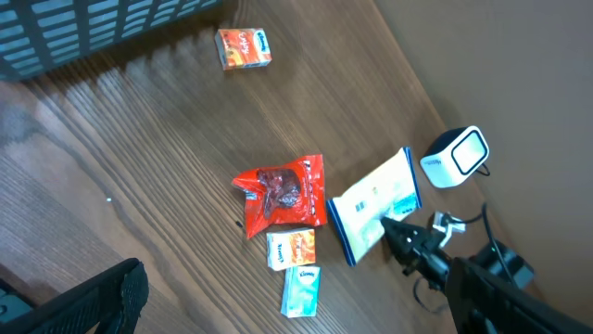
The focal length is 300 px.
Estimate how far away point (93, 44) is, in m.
0.31
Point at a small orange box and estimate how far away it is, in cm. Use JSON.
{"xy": [242, 43], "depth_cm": 43.6}
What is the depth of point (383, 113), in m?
0.61
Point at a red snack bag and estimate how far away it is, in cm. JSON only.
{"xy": [284, 188], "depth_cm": 42.6}
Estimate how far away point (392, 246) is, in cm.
55.1
